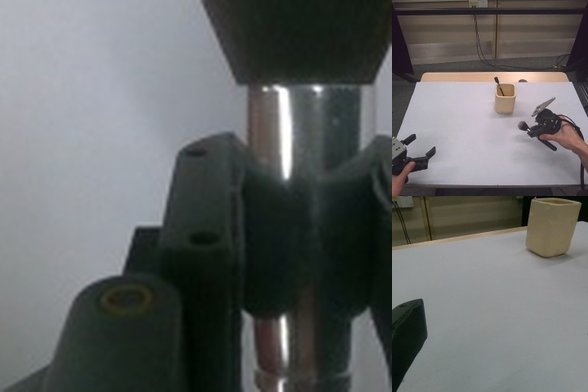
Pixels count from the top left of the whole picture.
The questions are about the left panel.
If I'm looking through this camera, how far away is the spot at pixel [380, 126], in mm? 157
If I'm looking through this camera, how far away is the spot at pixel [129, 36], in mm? 168
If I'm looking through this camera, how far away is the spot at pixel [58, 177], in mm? 166
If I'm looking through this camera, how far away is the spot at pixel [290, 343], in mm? 82
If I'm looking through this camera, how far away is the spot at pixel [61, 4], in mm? 171
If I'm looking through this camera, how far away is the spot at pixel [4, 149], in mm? 168
